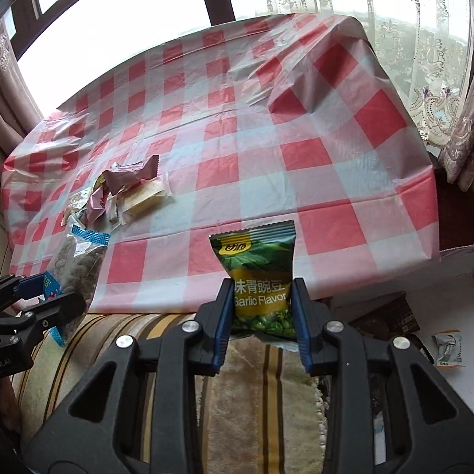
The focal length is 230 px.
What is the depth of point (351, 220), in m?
0.20
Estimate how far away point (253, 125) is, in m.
0.32
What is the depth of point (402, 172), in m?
0.21
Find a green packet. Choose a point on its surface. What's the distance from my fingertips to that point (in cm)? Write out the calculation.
Where the fingertips would meet: at (265, 288), depth ~ 12.9 cm
Green packet: at (257, 257), depth ~ 11.2 cm
Ahead = object depth - fingertip depth = 11.2 - 12.9 = -1.7 cm
Right of the fingertips ~ -0.5 cm
Down from the fingertips ~ -2.1 cm
Straight-line distance = sqrt(ahead**2 + right**2 + down**2) = sqrt((-1.7)**2 + (-0.5)**2 + (-2.1)**2) = 2.7 cm
